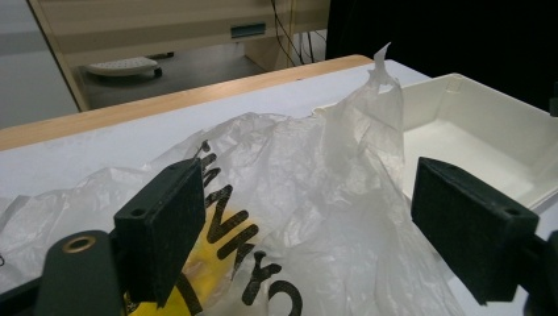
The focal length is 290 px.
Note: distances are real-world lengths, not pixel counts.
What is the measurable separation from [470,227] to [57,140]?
1.620 feet

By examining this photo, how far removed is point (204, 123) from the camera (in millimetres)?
453

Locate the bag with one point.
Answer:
(296,165)

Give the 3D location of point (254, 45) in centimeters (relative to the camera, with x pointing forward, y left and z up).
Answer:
(201.0, 17.5, 79.4)

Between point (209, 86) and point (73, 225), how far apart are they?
39.7cm

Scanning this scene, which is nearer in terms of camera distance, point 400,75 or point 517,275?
point 517,275

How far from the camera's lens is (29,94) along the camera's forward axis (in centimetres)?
117.2

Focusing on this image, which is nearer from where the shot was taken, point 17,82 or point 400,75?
point 400,75

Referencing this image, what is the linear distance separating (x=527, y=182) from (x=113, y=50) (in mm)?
1503

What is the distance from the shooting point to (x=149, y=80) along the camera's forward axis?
1795 mm

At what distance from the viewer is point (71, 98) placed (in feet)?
4.149

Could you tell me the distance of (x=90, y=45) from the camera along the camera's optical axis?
4.020ft

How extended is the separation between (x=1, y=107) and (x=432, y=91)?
153.7 centimetres

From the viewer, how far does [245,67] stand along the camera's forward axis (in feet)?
6.624

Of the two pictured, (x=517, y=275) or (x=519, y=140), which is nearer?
(x=517, y=275)

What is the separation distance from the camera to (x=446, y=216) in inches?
3.24

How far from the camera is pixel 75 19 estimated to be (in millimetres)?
1146

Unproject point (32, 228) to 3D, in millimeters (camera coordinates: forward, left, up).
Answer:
(219, 191, -54)
